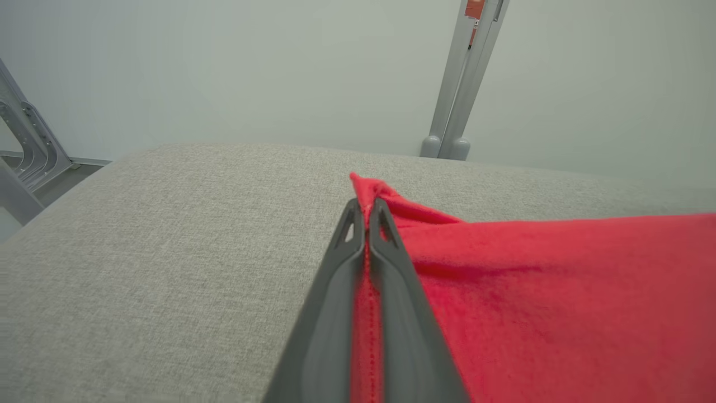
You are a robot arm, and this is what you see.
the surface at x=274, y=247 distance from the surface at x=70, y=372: 0.121 m
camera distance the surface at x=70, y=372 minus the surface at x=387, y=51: -0.367 m
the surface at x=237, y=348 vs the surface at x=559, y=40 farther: the surface at x=559, y=40
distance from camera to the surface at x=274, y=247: 0.190 m
